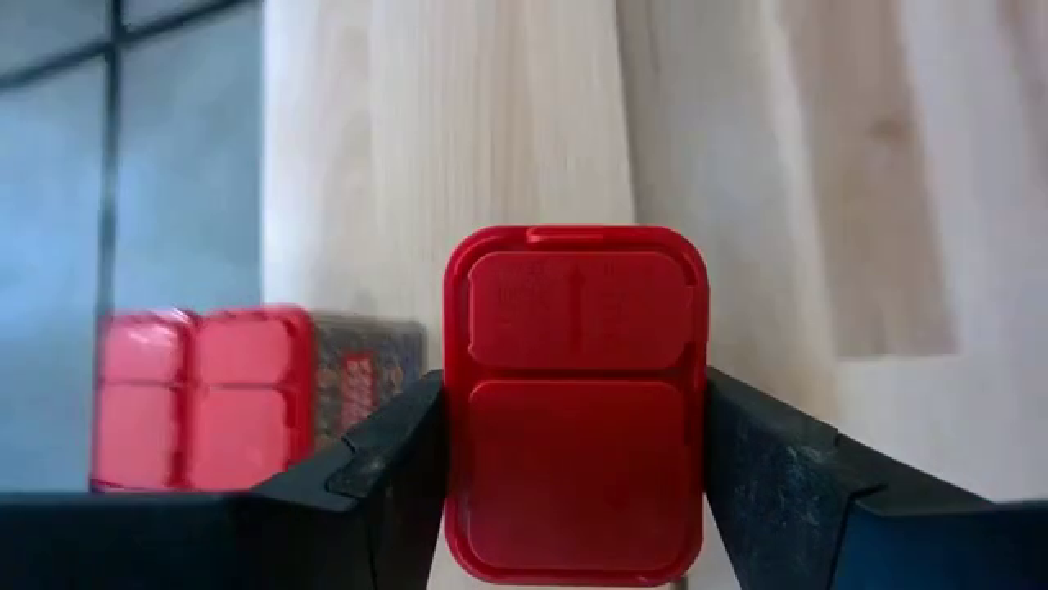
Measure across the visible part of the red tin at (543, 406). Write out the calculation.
True size ≈ 4.4 cm
Edge pixels: (447, 406), (704, 406)
Size in the image = 704 - 447 = 257 px
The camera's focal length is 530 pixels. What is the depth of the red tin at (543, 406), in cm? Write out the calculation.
Depth = focal length × true size / size in the image = 530 × 4.4 / 257 = 9.1 cm
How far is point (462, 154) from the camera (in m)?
0.244
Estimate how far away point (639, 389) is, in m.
0.090
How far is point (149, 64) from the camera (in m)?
1.594
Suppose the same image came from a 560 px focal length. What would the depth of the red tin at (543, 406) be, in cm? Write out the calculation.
Depth = focal length × true size / size in the image = 560 × 4.4 / 257 = 9.6 cm
